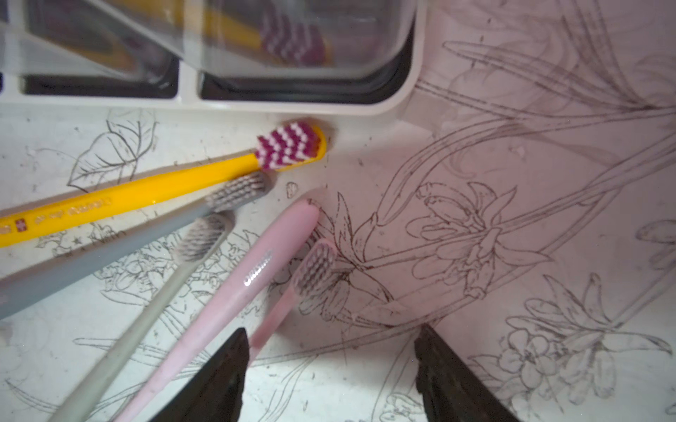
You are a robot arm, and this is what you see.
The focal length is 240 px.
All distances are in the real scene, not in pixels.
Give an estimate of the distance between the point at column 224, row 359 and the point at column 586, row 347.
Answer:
Approx. 13.1 centimeters.
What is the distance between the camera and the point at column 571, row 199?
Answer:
Approx. 8.6 centimeters.
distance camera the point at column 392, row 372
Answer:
Approx. 10.0 centimeters.
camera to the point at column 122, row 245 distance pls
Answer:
Approx. 11.0 centimeters.
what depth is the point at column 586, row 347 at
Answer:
Approx. 8.9 centimeters.
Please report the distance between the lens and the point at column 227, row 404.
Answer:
Approx. 8.1 centimeters.
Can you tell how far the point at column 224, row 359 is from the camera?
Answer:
Approx. 7.6 centimeters.
